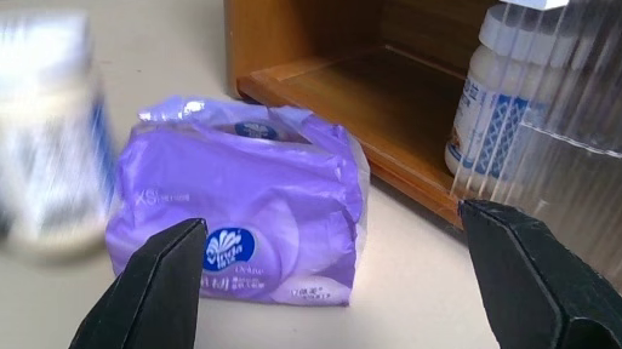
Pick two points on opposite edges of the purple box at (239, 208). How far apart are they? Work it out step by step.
True size: about 9.3 cm
Opposite edges: (227, 298), (253, 105)
Apparent size = sqrt((253 - 227)^2 + (298 - 105)^2) = 195 px
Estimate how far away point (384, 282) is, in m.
0.237
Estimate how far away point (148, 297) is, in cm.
7.7
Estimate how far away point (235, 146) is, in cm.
21.0
